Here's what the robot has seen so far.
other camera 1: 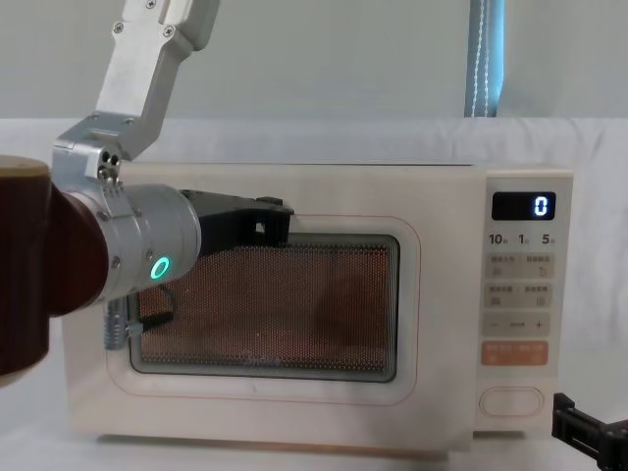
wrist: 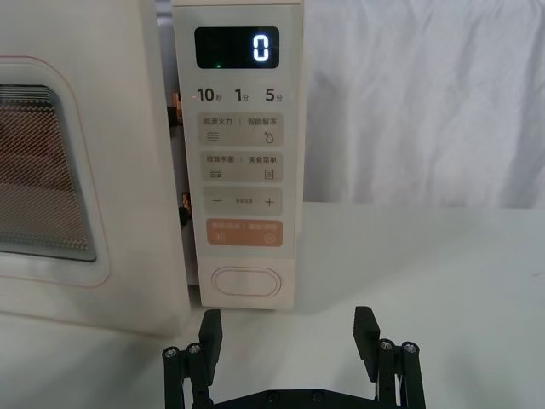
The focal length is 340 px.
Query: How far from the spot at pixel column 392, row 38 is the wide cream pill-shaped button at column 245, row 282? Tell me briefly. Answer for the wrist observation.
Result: About 451 millimetres, straight-line.
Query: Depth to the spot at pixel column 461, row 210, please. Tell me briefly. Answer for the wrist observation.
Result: Its depth is about 513 millimetres.
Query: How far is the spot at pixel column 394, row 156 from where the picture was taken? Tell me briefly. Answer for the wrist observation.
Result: I'd estimate 582 millimetres.
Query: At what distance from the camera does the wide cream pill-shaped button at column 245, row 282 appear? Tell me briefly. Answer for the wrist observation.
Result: 278 millimetres, roughly.
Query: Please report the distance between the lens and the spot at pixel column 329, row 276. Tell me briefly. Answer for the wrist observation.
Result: Depth: 357 millimetres.
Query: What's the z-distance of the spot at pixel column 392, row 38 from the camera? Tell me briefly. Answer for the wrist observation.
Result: The depth is 515 millimetres.
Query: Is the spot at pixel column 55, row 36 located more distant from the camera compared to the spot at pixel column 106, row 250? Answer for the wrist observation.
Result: No
